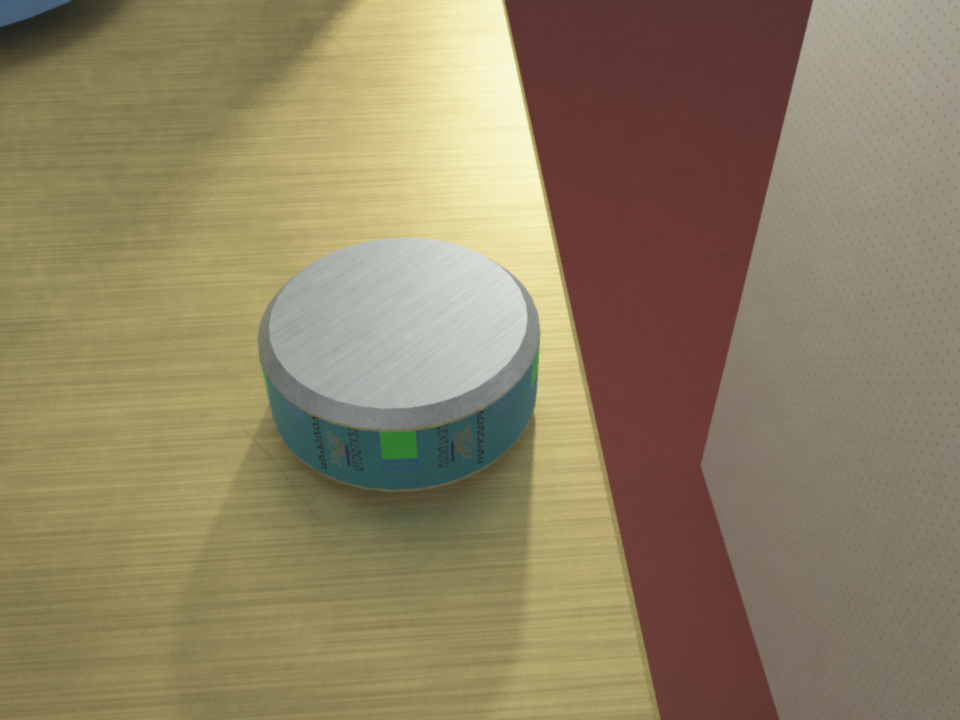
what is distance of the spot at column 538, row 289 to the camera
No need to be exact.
The spot at column 538, row 289 sits about 35 centimeters away.
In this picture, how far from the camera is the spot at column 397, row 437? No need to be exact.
It's 26 centimeters away.
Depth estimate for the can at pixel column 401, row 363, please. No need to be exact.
The can at pixel column 401, row 363 sits about 27 centimeters away.
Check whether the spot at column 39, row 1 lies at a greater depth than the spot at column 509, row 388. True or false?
True
